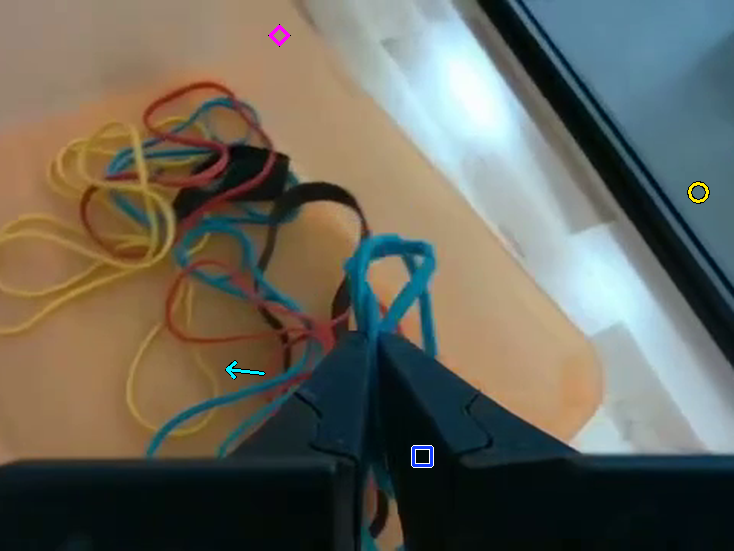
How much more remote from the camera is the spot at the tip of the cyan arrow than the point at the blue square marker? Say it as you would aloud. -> Twelve centimetres
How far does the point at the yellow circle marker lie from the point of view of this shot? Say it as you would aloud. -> One hundred eighty-two centimetres
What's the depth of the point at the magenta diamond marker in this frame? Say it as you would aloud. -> Twenty-nine centimetres
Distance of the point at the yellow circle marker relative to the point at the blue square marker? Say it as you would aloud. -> Two hundred eleven centimetres
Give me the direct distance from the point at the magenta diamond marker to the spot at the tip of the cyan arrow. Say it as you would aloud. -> Twenty centimetres
